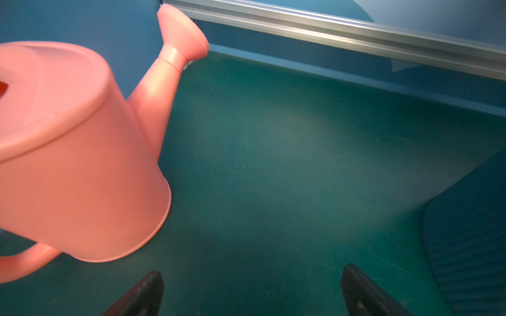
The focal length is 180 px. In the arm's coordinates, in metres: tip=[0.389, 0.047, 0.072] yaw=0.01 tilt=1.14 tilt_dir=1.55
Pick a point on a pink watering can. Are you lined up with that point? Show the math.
Pink watering can: pixel (76, 164)
Where the gripper would land if lowered straight down: (241, 293)
Offset right in the image ≈ -0.084 m
Offset up in the image ≈ 0.038 m
Image right, in the arm's axes = (cos(yaw), sin(yaw)) = (cos(0.01), sin(0.01)) = (1.000, 0.010)
Image up, in the arm's axes = (-sin(yaw), cos(yaw)) = (-0.010, 1.000)
Move = offset right × image right + offset up × image up = -0.084 × (1.000, 0.010) + 0.038 × (-0.010, 1.000) = (-0.084, 0.037) m
Target = tip + move = (0.389, 0.047) + (-0.084, 0.037) = (0.305, 0.084) m
Length of the move = √((-0.084)² + 0.037²) = 0.092 m
Lined up (within 0.02 m)? 0.092 ≥ 0.02, so no
